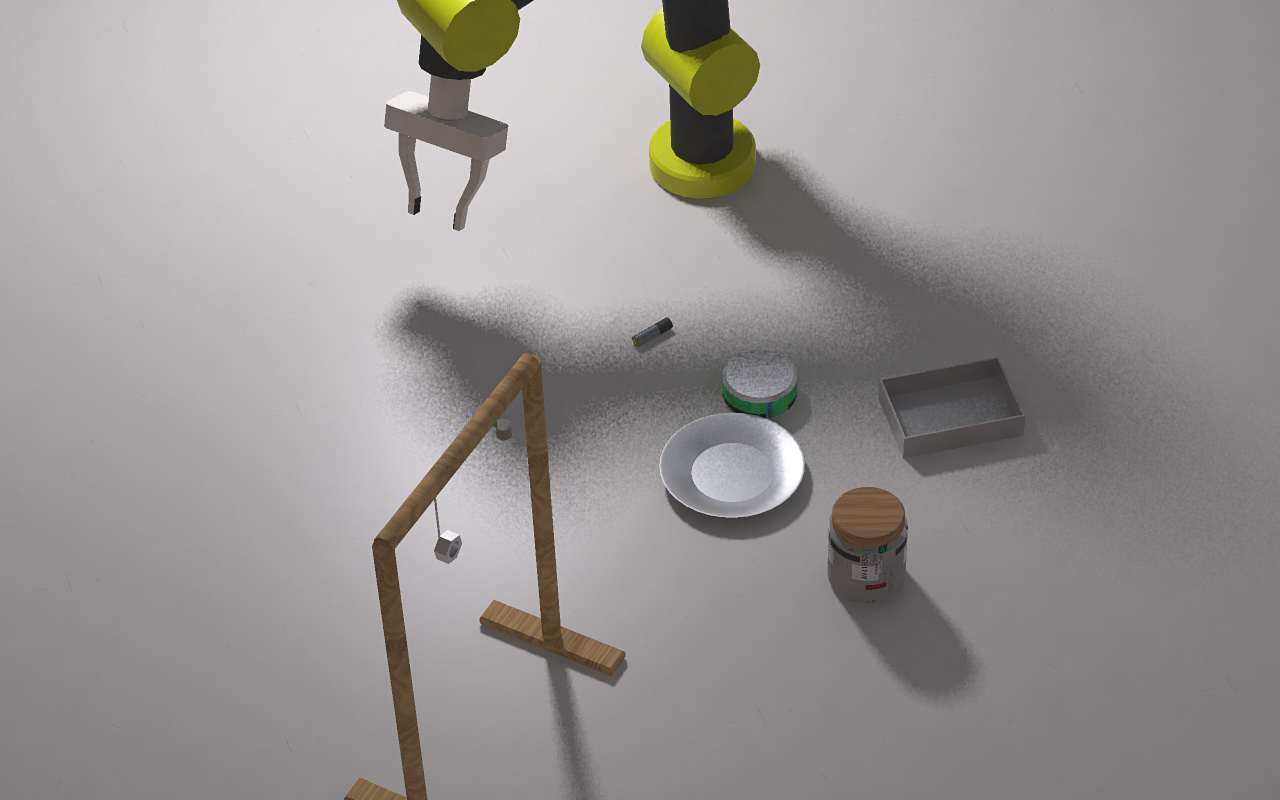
### What's the depth to the nut at [448, 547]?
Options: 0.61 m | 1.32 m | 2.85 m
2.85 m

### Distance of the cap at [503, 429] from the lens?
Options: 1.72 m | 2.88 m
2.88 m

### what is distance between the battery at [652, 332] and the cap at [503, 429]
Options: 1.39 m | 0.66 m
0.66 m

### Need the farther of point [1197, 21] and point [768, 433] from the camera.
Options: point [1197, 21] | point [768, 433]
point [1197, 21]

### Camera-to-can at [759, 383] range?
Options: 3.42 m | 13.67 m | 1.71 m | 6.84 m
3.42 m

